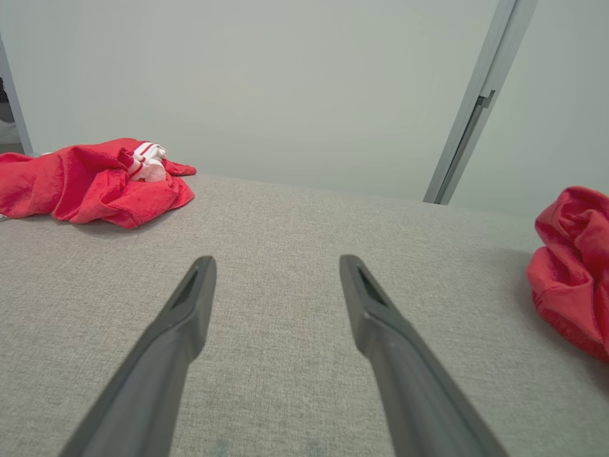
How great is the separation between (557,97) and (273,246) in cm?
69.4

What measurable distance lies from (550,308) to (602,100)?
0.66m

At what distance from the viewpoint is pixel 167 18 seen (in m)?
0.56

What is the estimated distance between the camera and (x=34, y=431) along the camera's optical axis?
0.14 meters

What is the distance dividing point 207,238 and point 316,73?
0.46 m

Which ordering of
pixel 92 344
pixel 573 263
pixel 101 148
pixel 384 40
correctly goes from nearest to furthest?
pixel 92 344
pixel 573 263
pixel 101 148
pixel 384 40

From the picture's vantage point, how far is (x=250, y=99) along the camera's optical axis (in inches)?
25.06

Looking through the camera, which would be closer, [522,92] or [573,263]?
[573,263]

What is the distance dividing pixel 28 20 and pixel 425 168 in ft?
2.87

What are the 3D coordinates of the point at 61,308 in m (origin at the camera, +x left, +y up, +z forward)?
(0.169, -0.056, 0.205)

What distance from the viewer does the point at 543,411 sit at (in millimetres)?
195

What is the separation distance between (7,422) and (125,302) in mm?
88

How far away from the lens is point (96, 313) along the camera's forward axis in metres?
0.21

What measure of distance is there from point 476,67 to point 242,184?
517 mm

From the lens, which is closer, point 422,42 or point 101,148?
point 101,148

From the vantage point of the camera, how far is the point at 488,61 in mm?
605

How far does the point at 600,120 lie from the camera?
648 millimetres

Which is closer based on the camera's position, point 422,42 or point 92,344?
point 92,344

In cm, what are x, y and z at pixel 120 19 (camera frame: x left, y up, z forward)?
(35.0, 39.8, 55.3)

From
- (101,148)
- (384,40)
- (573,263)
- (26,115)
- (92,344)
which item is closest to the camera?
(92,344)

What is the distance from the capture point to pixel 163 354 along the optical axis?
6.8cm

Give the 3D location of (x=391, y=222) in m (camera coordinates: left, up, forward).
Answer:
(-0.100, 0.007, 0.372)

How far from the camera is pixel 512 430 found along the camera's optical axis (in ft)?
0.60
